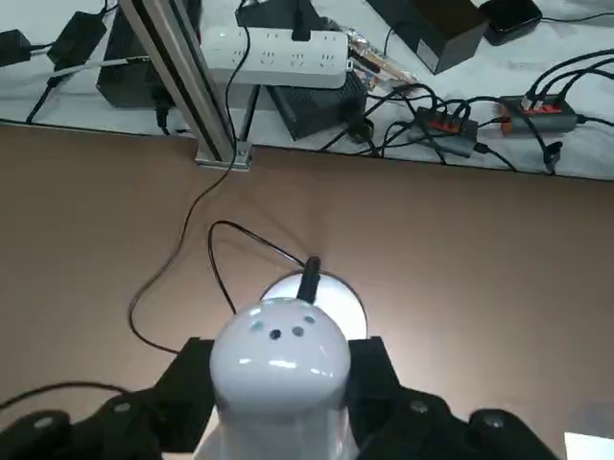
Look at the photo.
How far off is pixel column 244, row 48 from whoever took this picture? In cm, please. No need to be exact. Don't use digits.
fifty-three centimetres
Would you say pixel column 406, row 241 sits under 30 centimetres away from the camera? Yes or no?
no
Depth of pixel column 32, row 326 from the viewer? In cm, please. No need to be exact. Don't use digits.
forty-eight centimetres
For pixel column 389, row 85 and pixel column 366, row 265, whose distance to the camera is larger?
pixel column 389, row 85
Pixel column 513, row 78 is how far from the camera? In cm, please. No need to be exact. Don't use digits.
fifty-nine centimetres
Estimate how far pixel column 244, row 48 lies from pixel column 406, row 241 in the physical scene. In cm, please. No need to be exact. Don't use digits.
thirty-five centimetres
